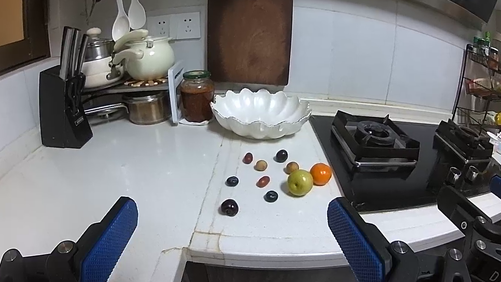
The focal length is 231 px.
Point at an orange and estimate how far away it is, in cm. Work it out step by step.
Position in the image: (321, 174)
Opposite edges: (317, 163), (325, 185)
Size in the image = √((325 − 317)² + (185 − 163)²) = 23 px
Physical size ≈ 4.5 cm
Distance from the camera = focal length × physical size ÷ size in the image = 231 × 4.5 ÷ 23 = 45.2 cm
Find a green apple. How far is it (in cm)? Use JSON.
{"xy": [300, 182], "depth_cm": 38.4}
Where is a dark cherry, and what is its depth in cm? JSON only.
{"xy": [229, 207], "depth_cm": 35.7}
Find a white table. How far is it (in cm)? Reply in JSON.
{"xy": [145, 163], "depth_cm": 50.3}
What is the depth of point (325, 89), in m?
0.76
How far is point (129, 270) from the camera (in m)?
0.25
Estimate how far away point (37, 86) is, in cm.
52.7
